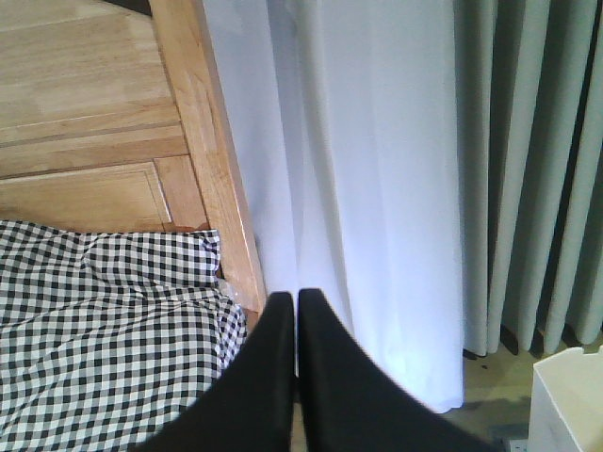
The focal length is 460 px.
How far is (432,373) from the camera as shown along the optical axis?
1.04 metres

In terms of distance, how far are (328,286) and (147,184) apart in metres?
0.41

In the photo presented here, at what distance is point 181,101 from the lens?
0.73 m

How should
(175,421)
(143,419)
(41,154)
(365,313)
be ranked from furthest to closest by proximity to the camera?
1. (365,313)
2. (41,154)
3. (143,419)
4. (175,421)

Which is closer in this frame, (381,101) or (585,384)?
(585,384)

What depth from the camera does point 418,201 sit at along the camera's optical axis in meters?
0.89

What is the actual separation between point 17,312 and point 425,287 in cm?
73.1

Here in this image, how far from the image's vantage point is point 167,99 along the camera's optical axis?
0.74 meters

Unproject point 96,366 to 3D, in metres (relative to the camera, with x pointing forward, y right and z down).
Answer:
(0.663, -0.272, 0.224)

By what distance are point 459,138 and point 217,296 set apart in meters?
0.56

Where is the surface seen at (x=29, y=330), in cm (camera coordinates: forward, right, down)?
(68.8, -37.9, 18.0)

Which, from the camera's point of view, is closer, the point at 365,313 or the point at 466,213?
the point at 365,313

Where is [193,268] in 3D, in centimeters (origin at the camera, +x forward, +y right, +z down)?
(82.6, -17.1, 10.9)

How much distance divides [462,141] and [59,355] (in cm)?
80.9

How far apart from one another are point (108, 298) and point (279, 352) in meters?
0.75

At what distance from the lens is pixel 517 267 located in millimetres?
1147

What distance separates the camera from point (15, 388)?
65.8 centimetres

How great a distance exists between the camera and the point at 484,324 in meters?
1.16

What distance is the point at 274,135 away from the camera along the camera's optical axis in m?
0.89

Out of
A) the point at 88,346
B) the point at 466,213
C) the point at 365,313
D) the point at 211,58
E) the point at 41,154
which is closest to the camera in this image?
the point at 88,346

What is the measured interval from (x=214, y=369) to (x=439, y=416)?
0.64 metres

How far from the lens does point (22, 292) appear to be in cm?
73.9

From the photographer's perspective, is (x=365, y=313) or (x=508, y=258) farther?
(x=508, y=258)
